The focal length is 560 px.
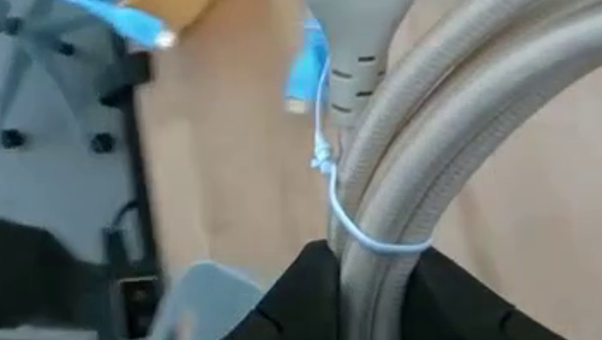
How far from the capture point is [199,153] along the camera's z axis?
1.380 feet

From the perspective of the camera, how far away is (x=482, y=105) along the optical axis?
85mm

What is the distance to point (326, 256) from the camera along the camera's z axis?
9.4 cm

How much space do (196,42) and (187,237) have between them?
15.3cm

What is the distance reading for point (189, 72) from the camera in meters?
0.436

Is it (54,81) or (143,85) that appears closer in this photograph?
(143,85)

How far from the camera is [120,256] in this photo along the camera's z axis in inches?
15.95

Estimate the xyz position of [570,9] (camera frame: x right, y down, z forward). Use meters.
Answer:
(0.041, -0.025, 0.084)

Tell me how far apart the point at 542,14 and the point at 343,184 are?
41mm

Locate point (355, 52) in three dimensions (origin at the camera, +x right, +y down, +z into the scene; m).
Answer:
(0.010, -0.021, 0.097)

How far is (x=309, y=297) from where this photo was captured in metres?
0.077

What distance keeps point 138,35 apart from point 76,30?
147.6 centimetres

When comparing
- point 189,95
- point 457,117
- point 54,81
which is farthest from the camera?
point 54,81

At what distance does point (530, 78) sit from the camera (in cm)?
8.3

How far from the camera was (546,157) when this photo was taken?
12.38 inches

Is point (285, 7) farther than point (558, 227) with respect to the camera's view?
Yes

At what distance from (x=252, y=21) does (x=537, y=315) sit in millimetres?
277

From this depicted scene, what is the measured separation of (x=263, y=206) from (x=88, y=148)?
132.4 cm

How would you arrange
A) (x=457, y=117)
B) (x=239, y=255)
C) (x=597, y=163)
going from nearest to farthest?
(x=457, y=117) < (x=597, y=163) < (x=239, y=255)

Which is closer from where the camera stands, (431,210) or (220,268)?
(431,210)

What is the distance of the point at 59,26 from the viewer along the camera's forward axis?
1.525 meters

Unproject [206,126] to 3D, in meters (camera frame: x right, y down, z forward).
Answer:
(-0.072, -0.033, 0.422)

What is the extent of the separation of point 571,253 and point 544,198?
33 millimetres
